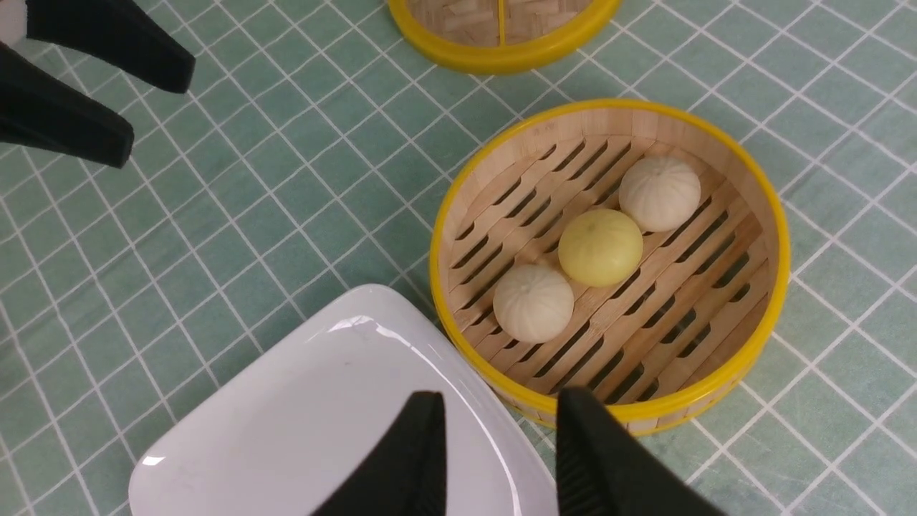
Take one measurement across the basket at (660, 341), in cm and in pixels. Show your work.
Real span: about 21.8 cm
Edges: (432, 245), (786, 283)
Span in the image = sqrt((786 - 432)^2 + (283 - 245)^2) = 356 px
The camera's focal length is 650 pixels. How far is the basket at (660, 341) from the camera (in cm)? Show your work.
Depth = focal length * real span / span in the image = 650 * 21.8 / 356 = 39.8 cm
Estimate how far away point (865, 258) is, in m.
0.440
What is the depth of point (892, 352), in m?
0.412
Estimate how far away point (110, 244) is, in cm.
57.2
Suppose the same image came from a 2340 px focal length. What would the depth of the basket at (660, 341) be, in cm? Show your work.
Depth = focal length * real span / span in the image = 2340 * 21.8 / 356 = 143.3 cm
